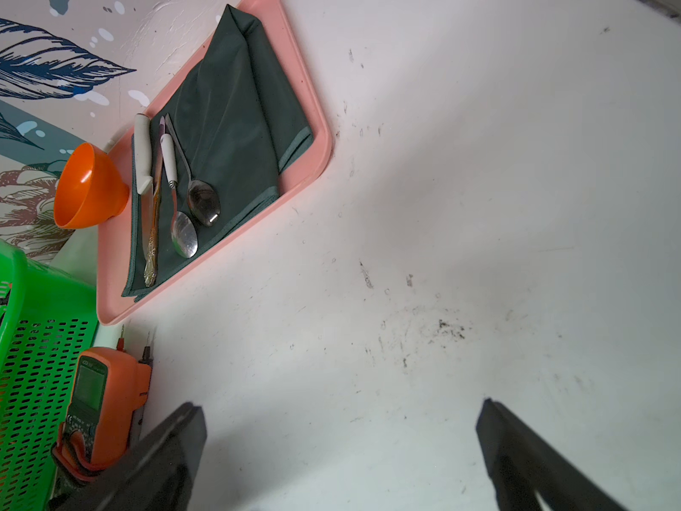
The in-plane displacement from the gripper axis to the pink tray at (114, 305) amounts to 30.2 centimetres to the left and 14.2 centimetres down.
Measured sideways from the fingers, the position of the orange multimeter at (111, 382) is 22.4 centimetres to the left.
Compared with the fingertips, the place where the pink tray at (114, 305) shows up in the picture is higher.
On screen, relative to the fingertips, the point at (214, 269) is higher.
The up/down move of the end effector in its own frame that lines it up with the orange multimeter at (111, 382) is 14.3 centimetres down.
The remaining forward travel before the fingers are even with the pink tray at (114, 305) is 24.6 centimetres.
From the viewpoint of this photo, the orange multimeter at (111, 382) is 28.0 centimetres away.
